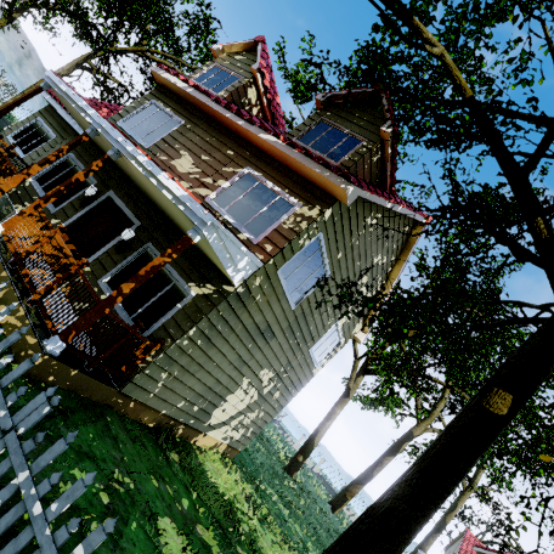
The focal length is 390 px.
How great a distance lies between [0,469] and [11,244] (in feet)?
17.2

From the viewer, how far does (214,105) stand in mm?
10264

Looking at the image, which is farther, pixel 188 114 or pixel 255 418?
pixel 255 418

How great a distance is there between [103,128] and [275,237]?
4413mm

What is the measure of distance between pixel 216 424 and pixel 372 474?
24.2m

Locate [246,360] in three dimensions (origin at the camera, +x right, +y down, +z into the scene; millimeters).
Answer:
(-781, 2010, 10049)

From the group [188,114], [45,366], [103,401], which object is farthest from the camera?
[188,114]

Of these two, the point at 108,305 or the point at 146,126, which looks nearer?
the point at 108,305

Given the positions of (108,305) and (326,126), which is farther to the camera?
(326,126)

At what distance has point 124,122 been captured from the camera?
38.2 ft

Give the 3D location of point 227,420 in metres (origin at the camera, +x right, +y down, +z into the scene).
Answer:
(-1.41, 4.00, 11.63)

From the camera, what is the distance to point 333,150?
30.3 feet

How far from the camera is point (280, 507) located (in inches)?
604

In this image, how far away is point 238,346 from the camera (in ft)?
30.7

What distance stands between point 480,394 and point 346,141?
6896mm

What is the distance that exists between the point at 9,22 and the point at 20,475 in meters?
34.8

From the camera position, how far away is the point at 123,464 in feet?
20.7

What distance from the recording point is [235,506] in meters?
10.2

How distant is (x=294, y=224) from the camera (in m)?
8.30

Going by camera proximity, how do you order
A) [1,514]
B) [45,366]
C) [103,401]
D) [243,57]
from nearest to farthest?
[1,514]
[45,366]
[103,401]
[243,57]

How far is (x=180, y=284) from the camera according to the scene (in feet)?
26.8

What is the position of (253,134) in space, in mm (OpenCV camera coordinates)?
(-598, -3616, 9389)

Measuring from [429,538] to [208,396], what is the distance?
161ft
